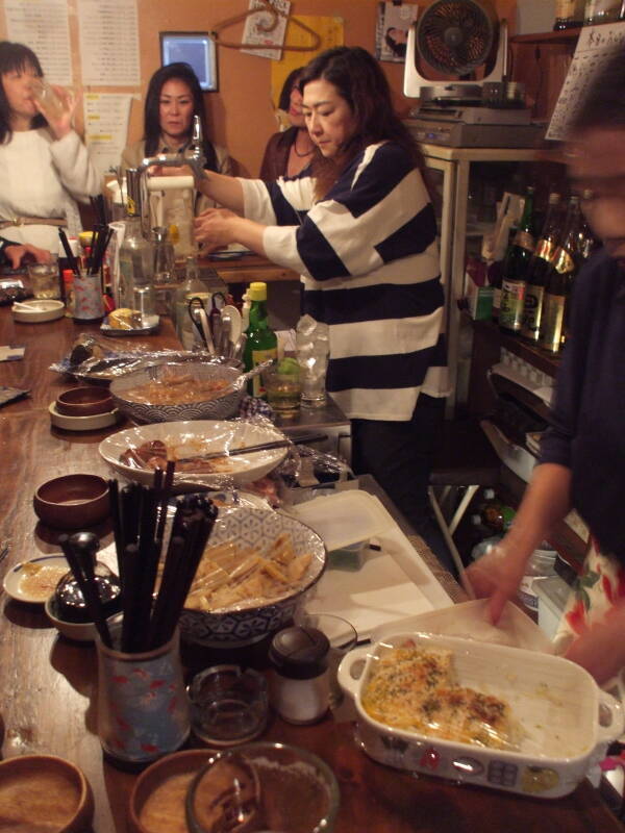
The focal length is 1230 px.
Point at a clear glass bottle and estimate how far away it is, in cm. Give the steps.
Location: (136, 258)
Opposite edges: (130, 169), (143, 325)
Span in pixels = √((143 − 130)² + (325 − 169)²) = 157 px
Actual span ≈ 32.7 cm
Distance = focal length × actual span ÷ span in pixels = 1230 × 32.7 ÷ 157 = 256.2 cm
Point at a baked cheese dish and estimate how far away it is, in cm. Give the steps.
Location: (434, 700)
Opposite edges: (371, 673), (514, 733)
Span in pixels = √((514 − 371)² + (733 − 673)²) = 155 px
Actual span ≈ 16.3 cm
Distance = focal length × actual span ÷ span in pixels = 1230 × 16.3 ÷ 155 = 129.3 cm
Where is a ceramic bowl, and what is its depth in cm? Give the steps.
Location: (252, 613)
Opposite edges: (217, 646), (292, 518)
Span in pixels = √((292 − 217)² + (646 − 518)²) = 148 px
Actual span ≈ 16.7 cm
Distance = focal length × actual span ÷ span in pixels = 1230 × 16.7 ÷ 148 = 138.8 cm
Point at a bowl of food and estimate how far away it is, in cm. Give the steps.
Location: (195, 451)
Opposite edges: (101, 451), (284, 451)
Span in pixels = 284 − 101 = 183 px
Actual span ≈ 26.1 cm
Distance = focal length × actual span ÷ span in pixels = 1230 × 26.1 ÷ 183 = 175.4 cm
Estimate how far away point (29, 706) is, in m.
1.329
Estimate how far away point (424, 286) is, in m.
2.608
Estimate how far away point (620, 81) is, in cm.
133.6
